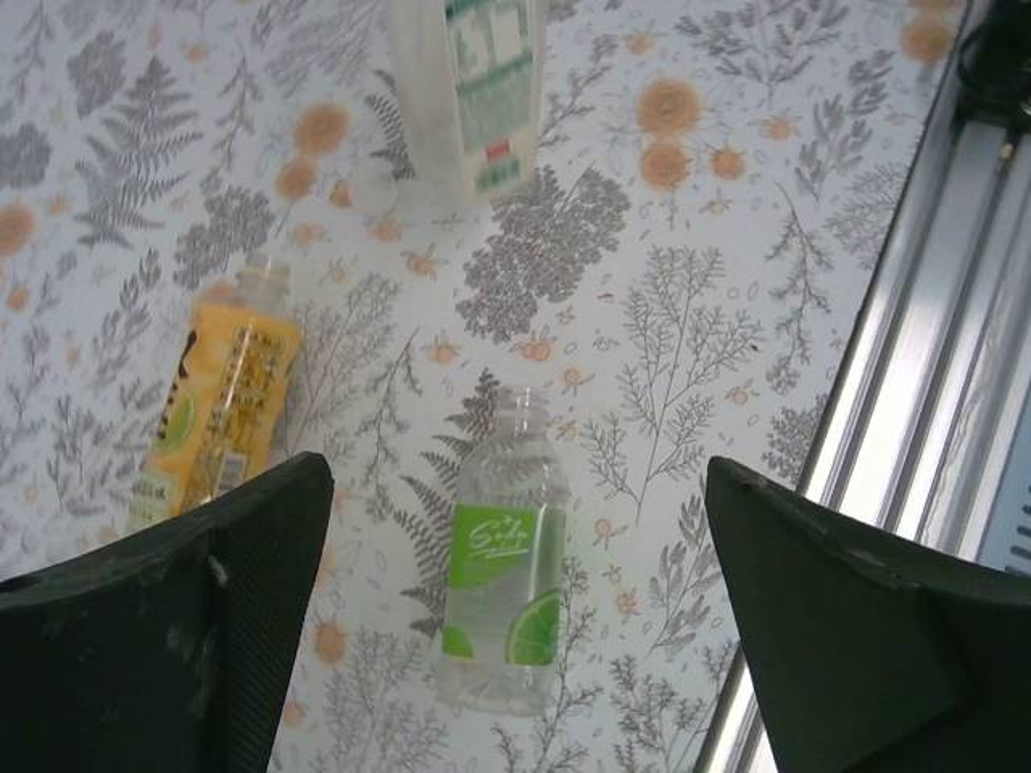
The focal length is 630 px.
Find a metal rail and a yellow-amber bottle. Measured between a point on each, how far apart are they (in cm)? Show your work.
Metal rail: at (919, 403), depth ≈ 34.3 cm
Yellow-amber bottle: at (218, 395), depth ≈ 34.7 cm
Offset across the image ≈ 38.6 cm
Depth offset = 34.7 - 34.3 = 0.4 cm
Total distance = √(offset across the image² + depth offset²) = √(38.6² + 0.4²) = 38.6 cm
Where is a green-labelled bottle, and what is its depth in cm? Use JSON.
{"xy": [505, 556], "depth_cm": 30.4}
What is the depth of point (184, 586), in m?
0.081
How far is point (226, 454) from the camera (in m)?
0.347
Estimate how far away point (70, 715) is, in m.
0.063
